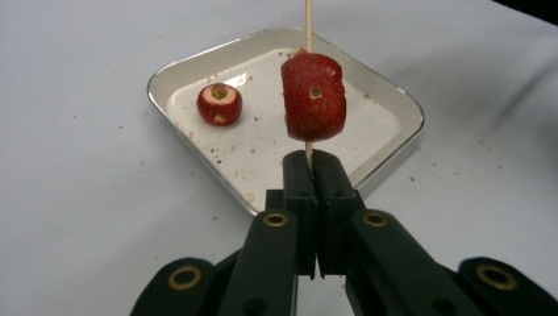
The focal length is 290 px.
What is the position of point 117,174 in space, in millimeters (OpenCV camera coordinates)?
(-93, 9, 164)

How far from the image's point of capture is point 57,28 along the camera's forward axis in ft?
0.803

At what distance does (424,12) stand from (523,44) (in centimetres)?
11.4

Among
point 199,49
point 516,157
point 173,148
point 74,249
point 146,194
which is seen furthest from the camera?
point 199,49

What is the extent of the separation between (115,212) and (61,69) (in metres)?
0.139

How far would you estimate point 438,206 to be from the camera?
0.575 ft

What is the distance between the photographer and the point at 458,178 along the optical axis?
0.191 meters

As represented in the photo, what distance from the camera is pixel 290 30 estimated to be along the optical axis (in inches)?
9.93

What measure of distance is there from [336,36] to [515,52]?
0.201m

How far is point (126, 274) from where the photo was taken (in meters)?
0.132

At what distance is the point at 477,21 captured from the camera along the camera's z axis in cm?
34.9

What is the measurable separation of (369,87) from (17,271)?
240 mm

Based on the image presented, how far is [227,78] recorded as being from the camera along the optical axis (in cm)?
22.4

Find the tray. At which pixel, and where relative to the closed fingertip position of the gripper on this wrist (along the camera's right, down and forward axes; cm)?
(395, 99), offset (7.9, -5.2, 10.3)

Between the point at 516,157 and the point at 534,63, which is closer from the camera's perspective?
the point at 516,157

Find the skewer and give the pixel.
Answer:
[307, 20]

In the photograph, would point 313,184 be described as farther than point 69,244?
No

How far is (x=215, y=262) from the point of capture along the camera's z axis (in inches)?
5.52

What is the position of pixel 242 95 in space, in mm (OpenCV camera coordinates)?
(-27, -47, 213)
